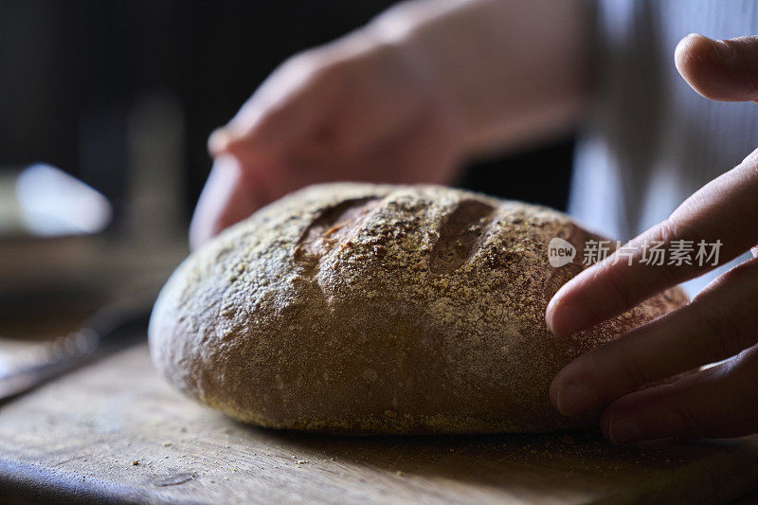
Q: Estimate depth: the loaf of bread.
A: Approx. 40.0 cm.
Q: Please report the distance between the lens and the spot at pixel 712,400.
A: Approx. 37.3 cm.
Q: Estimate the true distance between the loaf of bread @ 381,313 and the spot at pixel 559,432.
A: Approx. 9.3 cm.
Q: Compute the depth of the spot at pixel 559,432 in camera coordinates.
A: Approx. 41.3 cm.
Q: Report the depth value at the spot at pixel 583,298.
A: Approx. 36.4 cm.
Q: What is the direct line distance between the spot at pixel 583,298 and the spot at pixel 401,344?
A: Approx. 7.8 cm.
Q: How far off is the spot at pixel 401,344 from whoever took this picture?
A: Approx. 39.7 cm.
